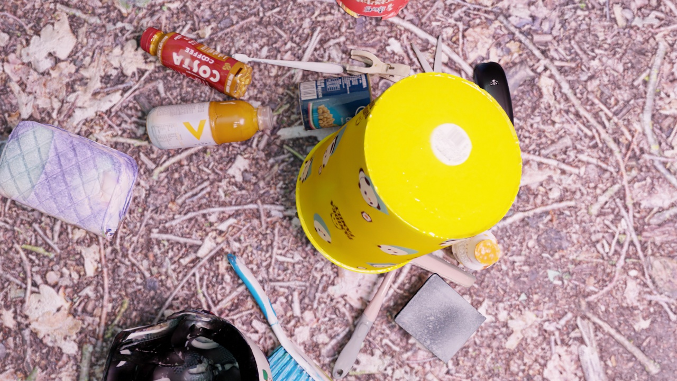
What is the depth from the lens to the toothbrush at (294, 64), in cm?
78.6
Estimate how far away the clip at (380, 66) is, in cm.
76.9
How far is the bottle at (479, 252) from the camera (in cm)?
71.9
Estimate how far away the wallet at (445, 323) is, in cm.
74.7
